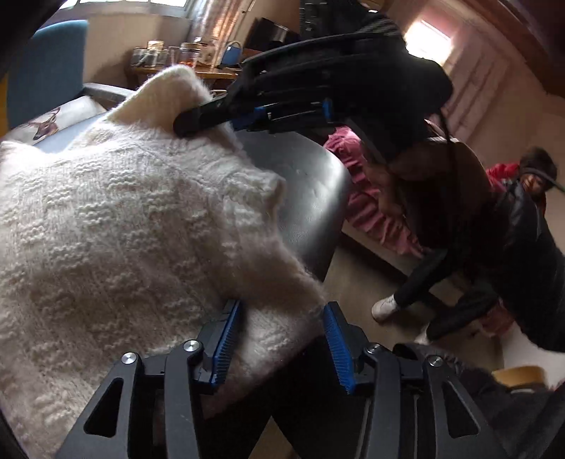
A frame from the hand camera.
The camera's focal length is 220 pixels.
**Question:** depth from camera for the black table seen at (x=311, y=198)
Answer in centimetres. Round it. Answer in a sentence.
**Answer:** The photo places the black table seen at (x=311, y=198) at a depth of 32 centimetres.

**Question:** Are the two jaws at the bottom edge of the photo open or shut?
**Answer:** The two jaws are open, with a gap between their tips.

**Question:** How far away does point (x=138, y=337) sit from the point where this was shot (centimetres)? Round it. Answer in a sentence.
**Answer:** Along the camera's viewing axis, point (x=138, y=337) is 8 centimetres out.

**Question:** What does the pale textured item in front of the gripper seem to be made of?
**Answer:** It seems to be made of soft, fuzzy knitted yarn.

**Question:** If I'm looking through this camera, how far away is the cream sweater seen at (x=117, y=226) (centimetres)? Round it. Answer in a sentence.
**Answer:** Along the camera's viewing axis, the cream sweater seen at (x=117, y=226) is 9 centimetres out.

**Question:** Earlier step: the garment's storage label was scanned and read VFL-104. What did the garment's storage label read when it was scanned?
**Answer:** The storage label read VFL-104.

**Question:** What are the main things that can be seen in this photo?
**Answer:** In view are a cream knitted garment on a dark surface, black grippers, a blue chair, a pink ruffled cover, jars on a table and a person in the background.

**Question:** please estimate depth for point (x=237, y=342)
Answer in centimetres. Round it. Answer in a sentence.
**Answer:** As far as I can tell, point (x=237, y=342) is 10 centimetres from the camera.

